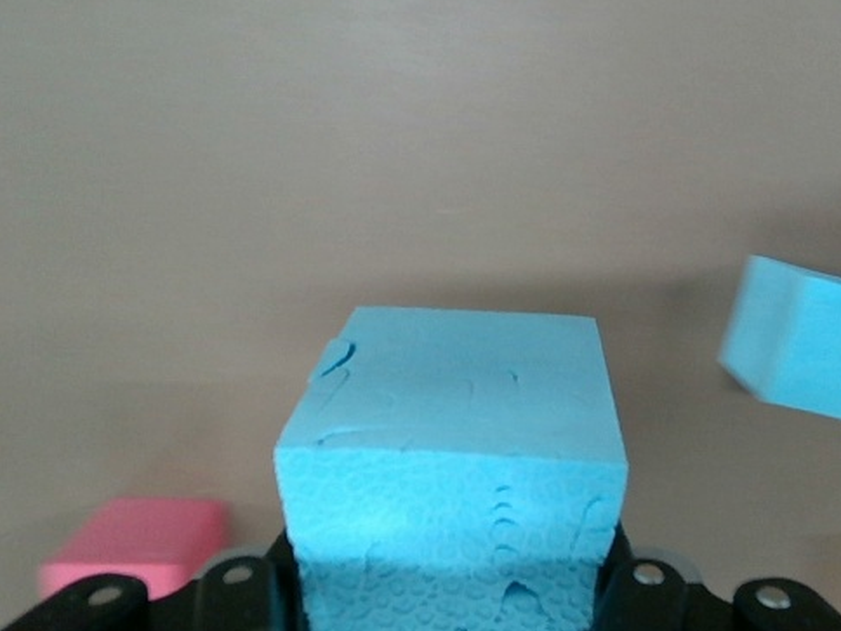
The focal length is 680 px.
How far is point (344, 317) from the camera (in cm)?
35.6
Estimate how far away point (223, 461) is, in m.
0.367
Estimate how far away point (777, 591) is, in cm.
10.6
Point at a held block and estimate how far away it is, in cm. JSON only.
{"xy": [447, 440], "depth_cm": 11.3}
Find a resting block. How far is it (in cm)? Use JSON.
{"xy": [817, 339], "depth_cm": 30.0}
